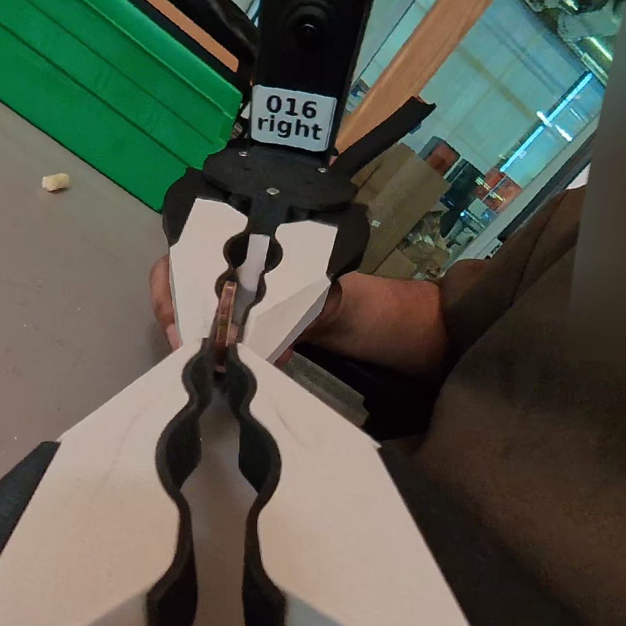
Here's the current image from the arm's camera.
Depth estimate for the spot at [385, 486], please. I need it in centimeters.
roughly 8.6cm
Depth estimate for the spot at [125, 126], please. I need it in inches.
roughly 17.2in
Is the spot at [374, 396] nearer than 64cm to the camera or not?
yes
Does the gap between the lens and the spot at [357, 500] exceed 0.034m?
yes
